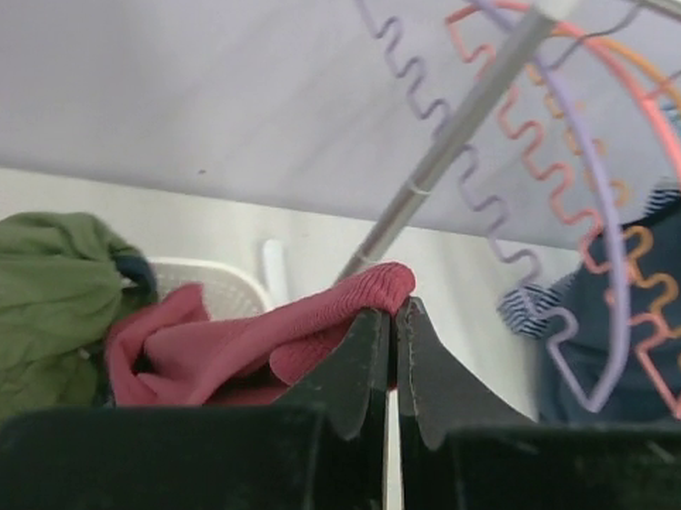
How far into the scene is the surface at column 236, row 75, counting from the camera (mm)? around 663 millimetres
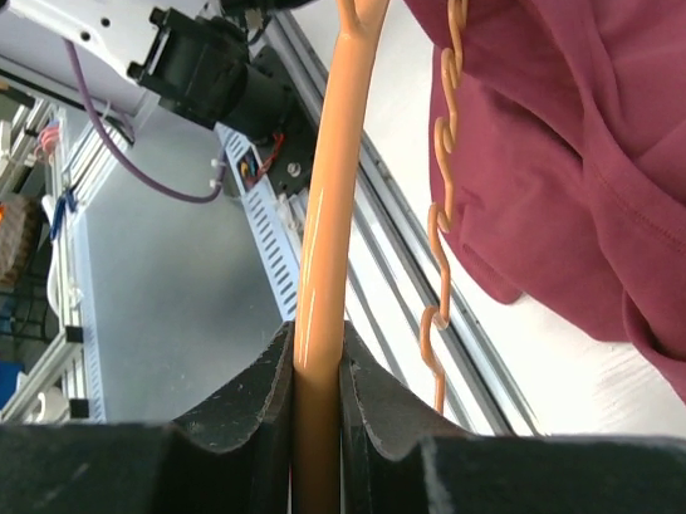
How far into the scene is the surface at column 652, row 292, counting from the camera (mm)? around 235 millimetres
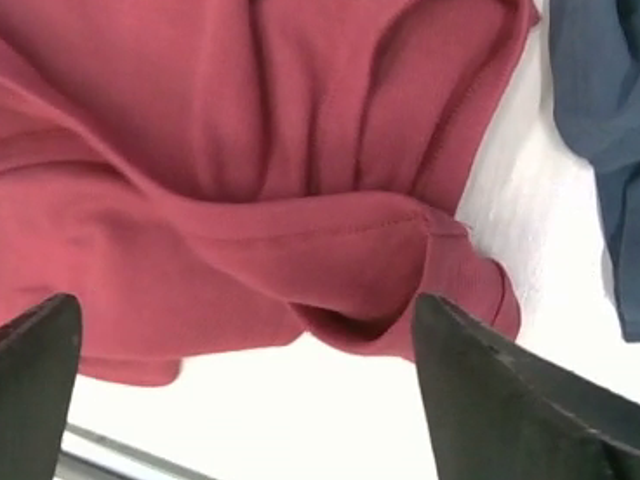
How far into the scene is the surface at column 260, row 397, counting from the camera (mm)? around 302 millimetres
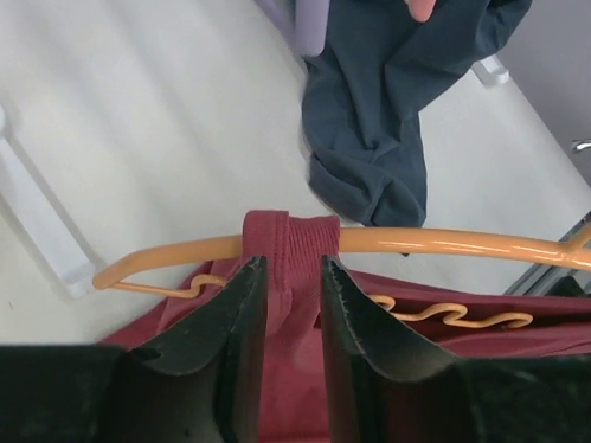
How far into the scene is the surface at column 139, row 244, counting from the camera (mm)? around 445 millimetres
